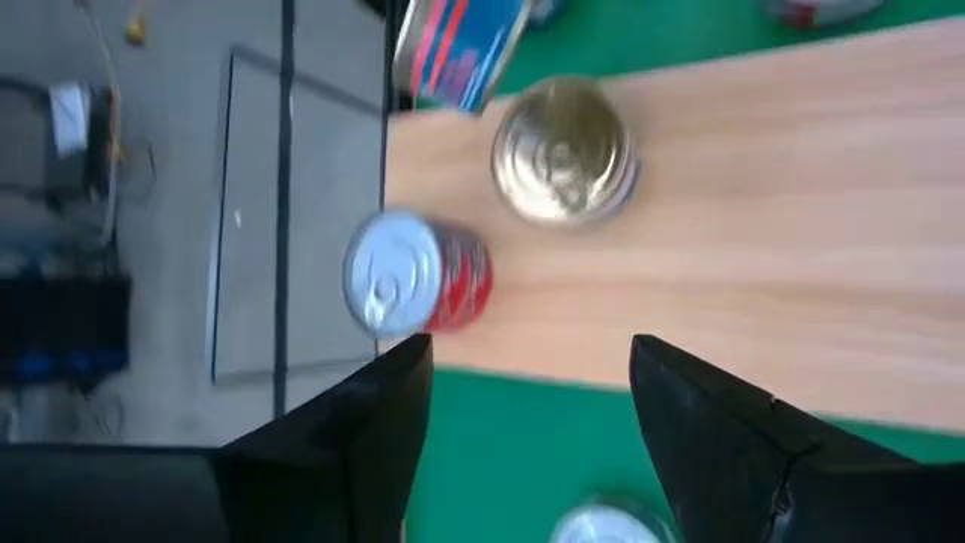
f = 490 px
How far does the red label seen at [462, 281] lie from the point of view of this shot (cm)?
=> 31.0 centimeters
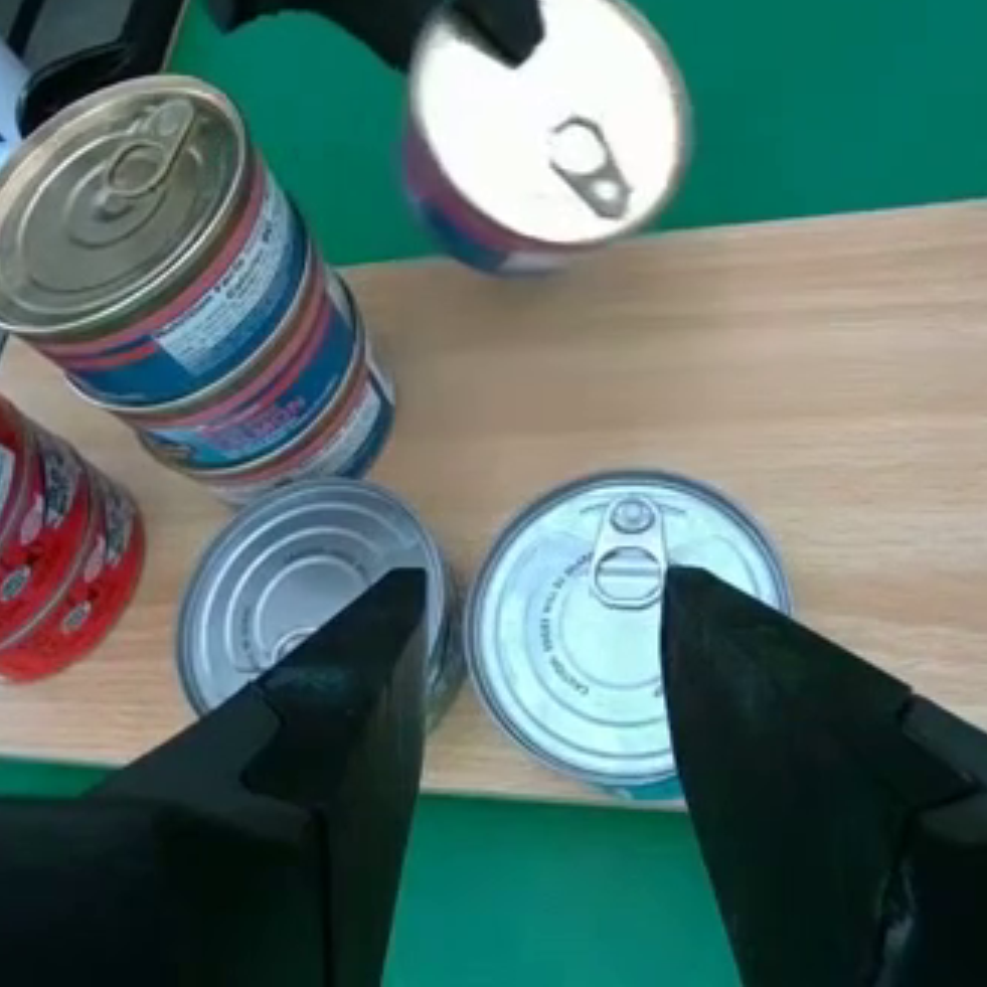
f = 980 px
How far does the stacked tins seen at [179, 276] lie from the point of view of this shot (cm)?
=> 24.0 centimeters
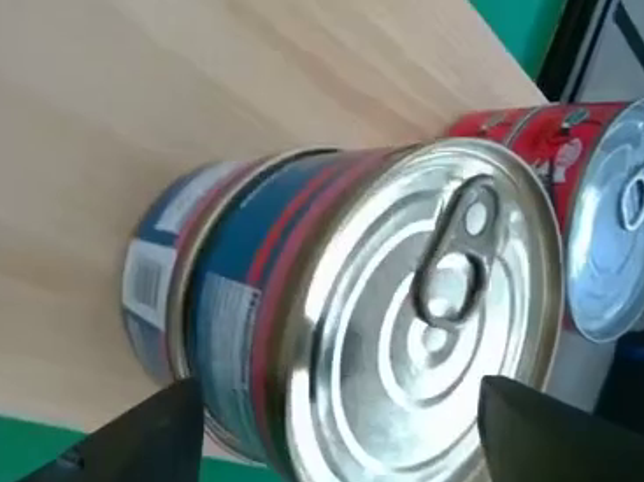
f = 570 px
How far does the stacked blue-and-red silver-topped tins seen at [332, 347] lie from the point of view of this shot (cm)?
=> 10.8 centimeters
